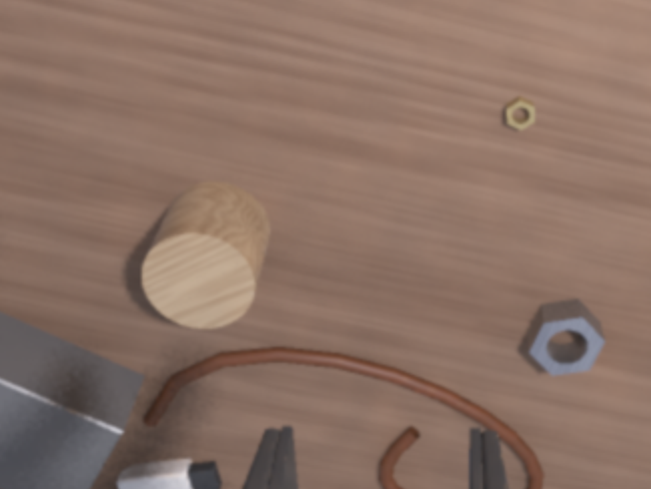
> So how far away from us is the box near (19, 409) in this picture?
40.7 centimeters
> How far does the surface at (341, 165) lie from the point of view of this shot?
38.2 centimeters
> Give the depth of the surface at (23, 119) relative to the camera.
38.5 centimeters
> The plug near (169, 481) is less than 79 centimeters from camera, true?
yes
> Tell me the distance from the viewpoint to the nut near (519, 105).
35.8 centimeters
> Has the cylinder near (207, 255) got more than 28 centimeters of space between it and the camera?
yes
